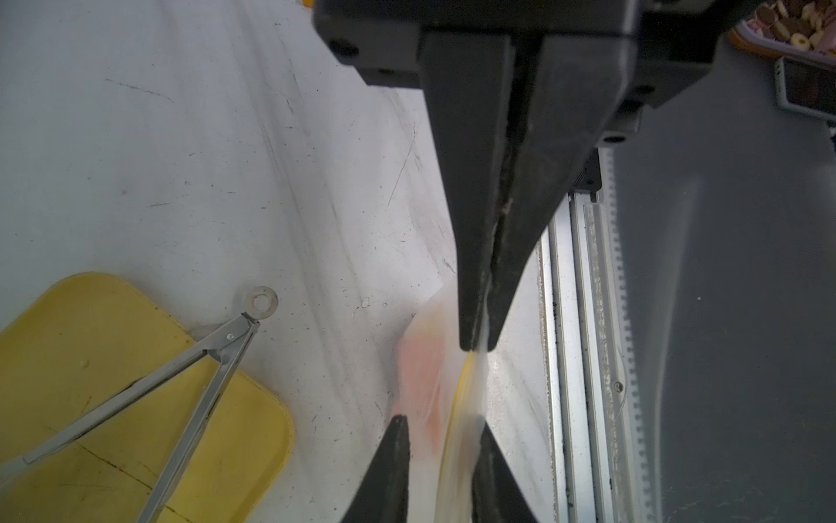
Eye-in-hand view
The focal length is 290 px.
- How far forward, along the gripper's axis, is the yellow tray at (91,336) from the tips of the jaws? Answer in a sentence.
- Measured along the approach axis, the fingertips are short of the yellow tray at (91,336) by 11.5 cm.
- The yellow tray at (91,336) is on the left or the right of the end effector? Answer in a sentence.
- Compared with the jaws, the yellow tray at (91,336) is off to the left.
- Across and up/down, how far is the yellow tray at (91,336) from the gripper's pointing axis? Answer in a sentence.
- The alignment correction needed for the yellow tray at (91,336) in the end effector's frame is 26.2 cm to the left and 6.2 cm down.
